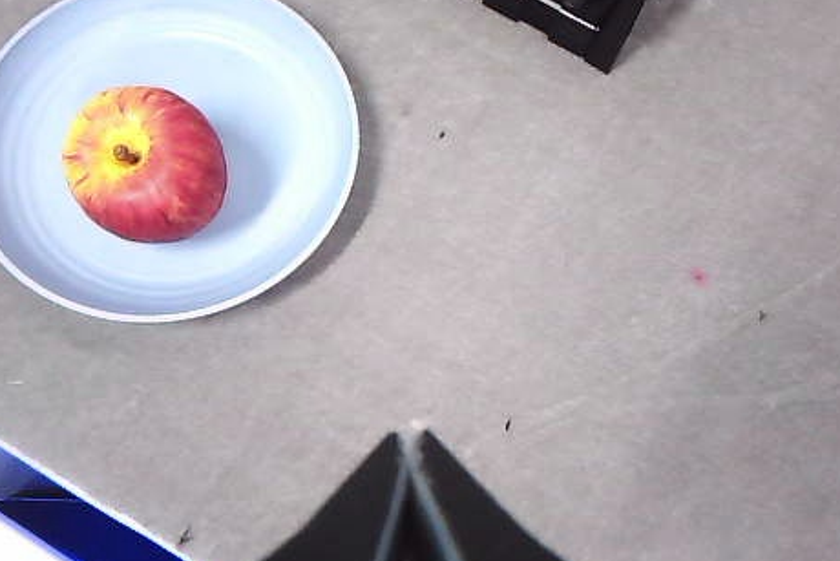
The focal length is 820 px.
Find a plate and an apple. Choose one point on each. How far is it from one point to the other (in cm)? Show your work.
Plate: pixel (209, 39), depth ~ 46.4 cm
Apple: pixel (145, 150), depth ~ 37.2 cm
Difference in the image plane ~ 7.9 cm
Depth difference = 46.4 - 37.2 = 9.2 cm
Straight-line distance = sqrt(difference in the image plane**2 + depth difference**2) = sqrt(7.9**2 + 9.2**2) = 12.1 cm
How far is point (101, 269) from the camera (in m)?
0.42
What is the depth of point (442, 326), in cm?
42.3
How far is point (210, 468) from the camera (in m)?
0.39
